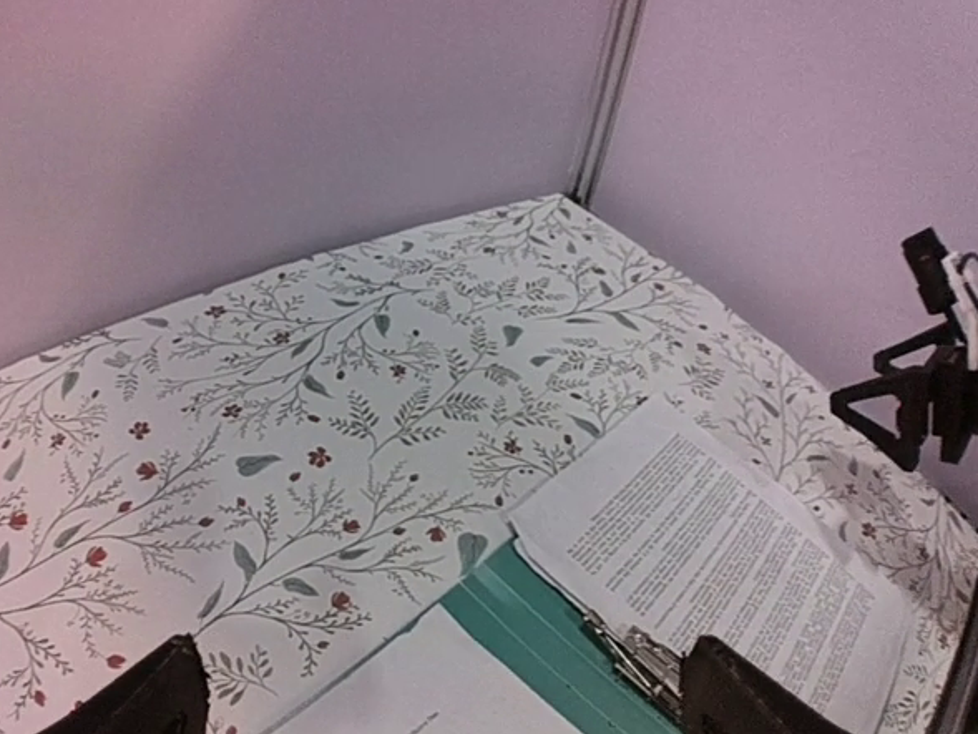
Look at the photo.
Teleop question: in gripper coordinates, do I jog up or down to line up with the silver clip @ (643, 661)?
You'd move down.
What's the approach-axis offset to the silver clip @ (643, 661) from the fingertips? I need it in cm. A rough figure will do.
About 14 cm along the axis.
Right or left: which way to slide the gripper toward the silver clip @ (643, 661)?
My answer: right.
